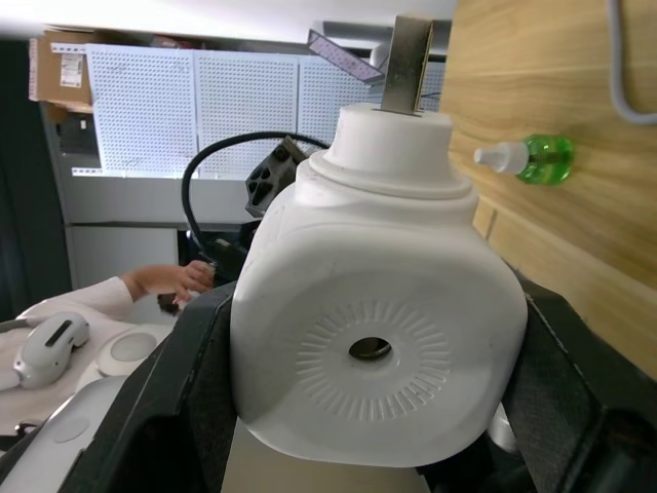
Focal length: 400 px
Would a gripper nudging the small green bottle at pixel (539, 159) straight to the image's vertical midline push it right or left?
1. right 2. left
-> 2
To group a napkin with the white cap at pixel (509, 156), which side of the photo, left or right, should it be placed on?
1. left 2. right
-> 2
